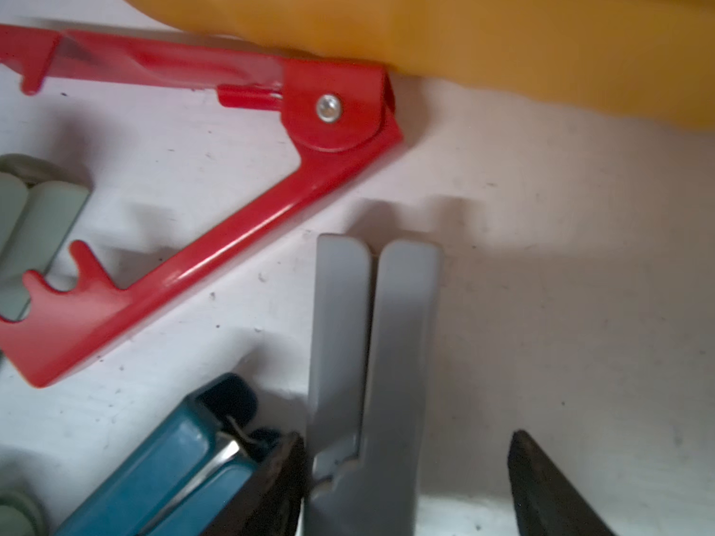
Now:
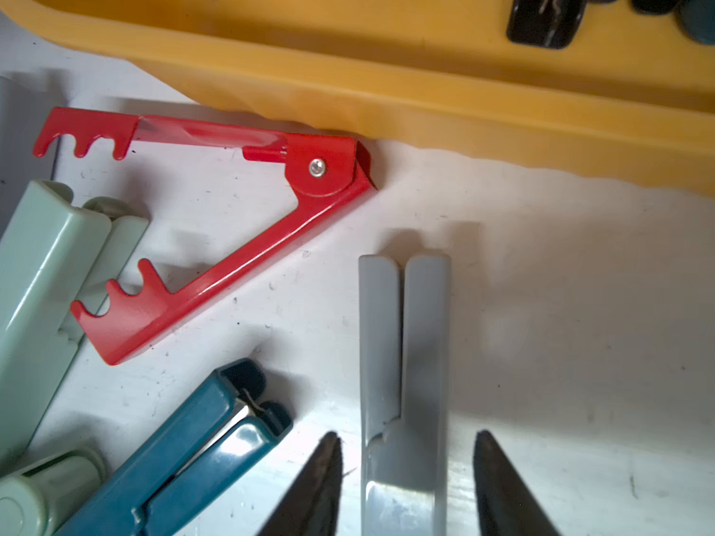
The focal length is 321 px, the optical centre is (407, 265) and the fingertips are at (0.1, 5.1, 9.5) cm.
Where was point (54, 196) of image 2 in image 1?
out of view
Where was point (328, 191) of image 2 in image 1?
[345, 143]
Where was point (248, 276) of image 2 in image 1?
[230, 263]
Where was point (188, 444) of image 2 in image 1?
[158, 493]
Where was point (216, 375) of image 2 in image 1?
[189, 402]
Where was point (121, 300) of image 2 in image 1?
[48, 298]
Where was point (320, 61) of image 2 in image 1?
out of view
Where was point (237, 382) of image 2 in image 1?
[218, 410]
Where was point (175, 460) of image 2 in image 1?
[141, 515]
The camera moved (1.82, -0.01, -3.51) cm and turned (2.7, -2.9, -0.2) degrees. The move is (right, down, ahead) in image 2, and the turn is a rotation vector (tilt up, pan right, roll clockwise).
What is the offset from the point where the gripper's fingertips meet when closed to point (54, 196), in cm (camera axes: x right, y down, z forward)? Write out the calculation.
Match in image 1: out of view, so can't triangulate
Depth ≈ 12.7 cm
Right of the camera = (x − centre x) × depth ÷ focal length = (54 − 407) × 12.7 ÷ 321 = -14.0 cm
Down from the camera = (y − centre y) × depth ÷ focal length = (196 − 265) × 12.7 ÷ 321 = -2.7 cm
Offset = (right, down, depth) − fingertips = (-14.0, -2.7, 12.7) − (0.1, 5.1, 9.5) = (-14.1, -7.8, 3.2) cm
Between the fingers? no
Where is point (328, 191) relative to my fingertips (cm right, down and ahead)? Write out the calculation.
Match in image 1: (345, 143)
Lens distortion: small
Corrected for the turn = (345, 143) rotated by (-2.7, 2.9, 0.2) degrees = (363, 161)
Shift in x = 363 − 328 = 35 px
Pixels from centre = 363 − 407 = -44 px
Depth = (focal length × move right − pixels from centre × move ahead) ÷ shift = (321 × 1.82 − (-44) × (-3.51)) ÷ 35 = (584.22 − 154.44) ÷ 35 = 429.78 ÷ 35 = 12.3 cm
Right of the camera = (x − centre x) × depth ÷ focal length = (328 − 407) × 12.3 ÷ 321 = -3.0 cm
Down from the camera = (y − centre y) × depth ÷ focal length = (191 − 265) × 12.3 ÷ 321 = -2.8 cm
Offset = (right, down, depth) − fingertips = (-3.0, -2.8, 12.3) − (0.1, 5.1, 9.5) = (-3.1, -7.9, 2.8) cm
Between the fingers? no
